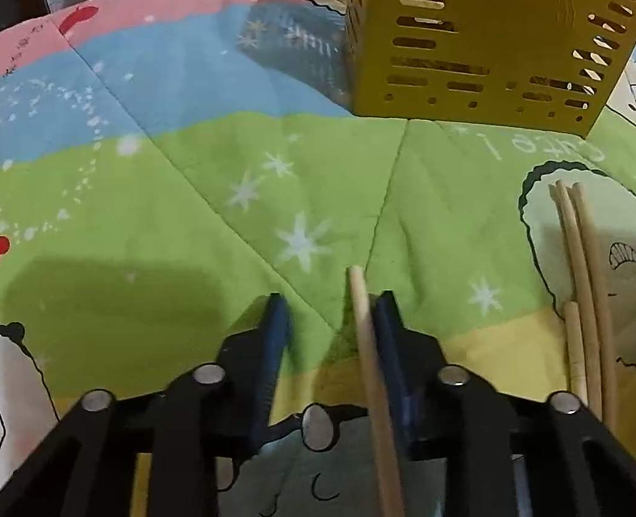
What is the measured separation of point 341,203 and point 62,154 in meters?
0.140

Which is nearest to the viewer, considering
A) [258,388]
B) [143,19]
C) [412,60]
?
[258,388]

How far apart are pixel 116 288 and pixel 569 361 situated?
169 mm

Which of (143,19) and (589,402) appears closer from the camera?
(589,402)

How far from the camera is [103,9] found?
0.731 ft

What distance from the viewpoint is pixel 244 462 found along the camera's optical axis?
0.102 meters

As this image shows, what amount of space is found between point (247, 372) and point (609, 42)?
0.216 m

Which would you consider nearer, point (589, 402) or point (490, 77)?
point (589, 402)

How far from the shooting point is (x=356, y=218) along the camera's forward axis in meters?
0.141

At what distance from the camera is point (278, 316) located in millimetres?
109

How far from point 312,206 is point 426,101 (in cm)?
8.2

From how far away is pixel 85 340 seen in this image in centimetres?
11.6

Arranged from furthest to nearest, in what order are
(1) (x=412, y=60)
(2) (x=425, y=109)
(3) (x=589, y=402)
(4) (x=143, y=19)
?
(4) (x=143, y=19)
(2) (x=425, y=109)
(1) (x=412, y=60)
(3) (x=589, y=402)

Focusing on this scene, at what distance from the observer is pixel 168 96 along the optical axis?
171 mm

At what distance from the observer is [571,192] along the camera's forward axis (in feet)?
0.495

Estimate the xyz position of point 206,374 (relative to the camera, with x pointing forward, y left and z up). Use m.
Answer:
(0.079, 0.025, -0.026)

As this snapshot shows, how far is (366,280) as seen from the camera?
130 mm

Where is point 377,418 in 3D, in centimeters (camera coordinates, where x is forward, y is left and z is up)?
(10.4, -1.7, -4.8)

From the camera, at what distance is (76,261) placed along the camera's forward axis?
0.128 m

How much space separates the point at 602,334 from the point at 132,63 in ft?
0.914

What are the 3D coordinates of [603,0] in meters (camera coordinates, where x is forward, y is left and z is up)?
(0.105, -0.133, 0.114)

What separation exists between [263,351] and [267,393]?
0.013m

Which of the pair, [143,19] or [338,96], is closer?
[338,96]
